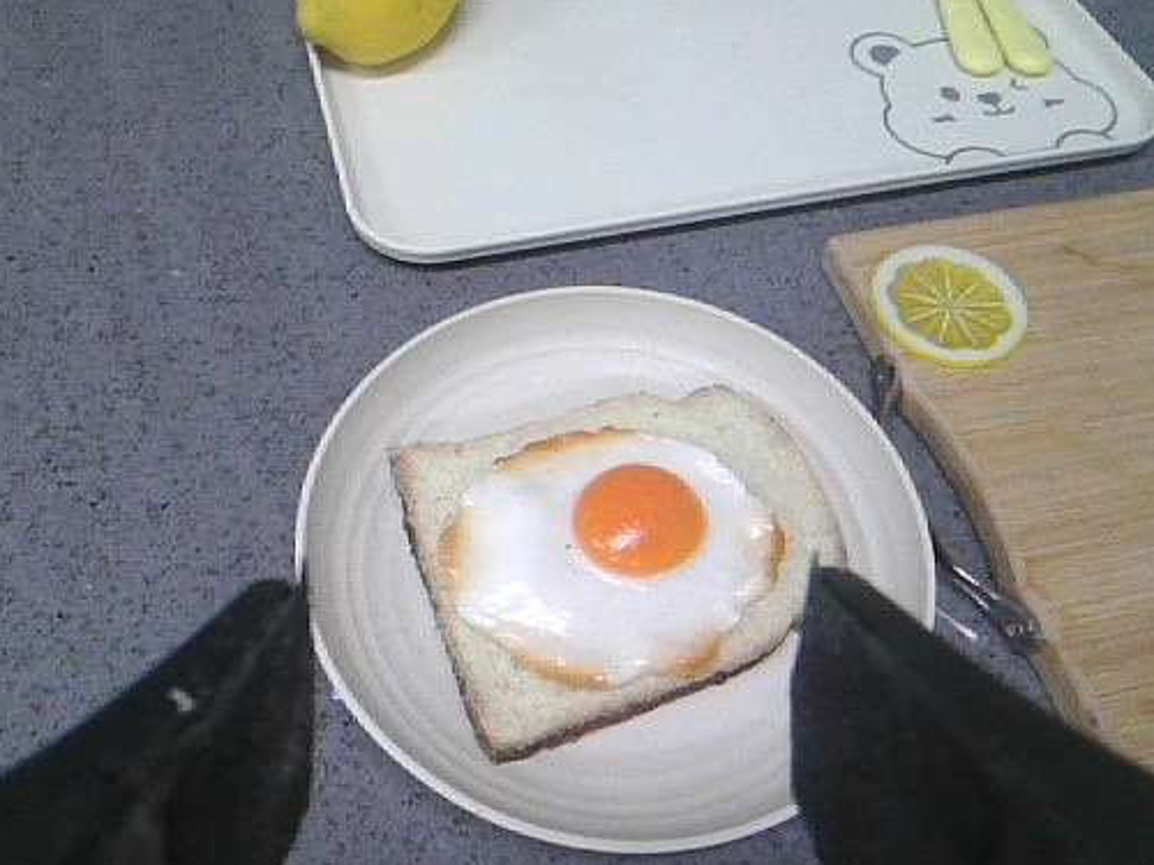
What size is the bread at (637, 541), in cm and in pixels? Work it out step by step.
True span ≈ 13.2 cm
Endpoints: (434, 610), (817, 481)
Span in the image = √((817 - 434)² + (610 - 481)²) = 404 px
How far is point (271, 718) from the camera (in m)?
0.10
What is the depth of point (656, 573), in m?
0.34
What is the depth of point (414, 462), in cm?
37.3
